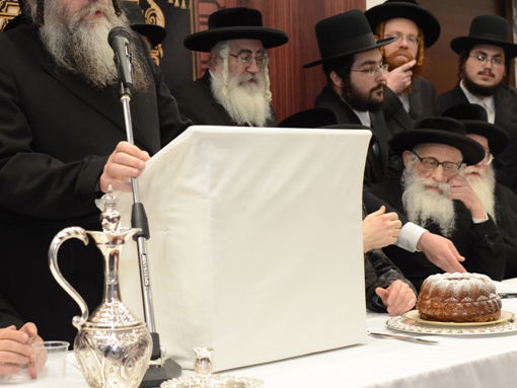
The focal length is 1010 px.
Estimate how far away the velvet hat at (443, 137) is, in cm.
355.0
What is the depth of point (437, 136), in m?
3.492
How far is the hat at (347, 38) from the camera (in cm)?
372.0
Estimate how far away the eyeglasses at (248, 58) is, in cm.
350.0
